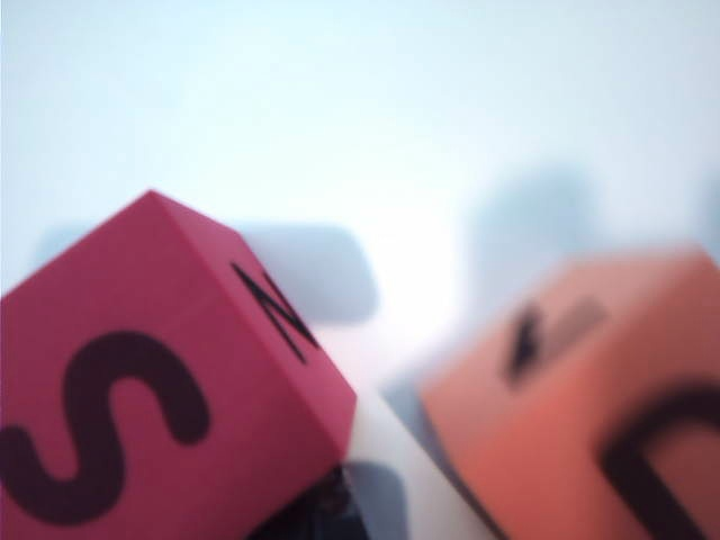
Please state the horizontal and vertical adjustment that aligns the gripper's axis with the orange cube located at [585, 394]. (Unit: millimetres) Return JSON. Positive means right and up.
=> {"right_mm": 41, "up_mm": 28}
Range to the orange cube located at [585, 394]? (Unit: millimetres) Return JSON.
=> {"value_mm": 74}
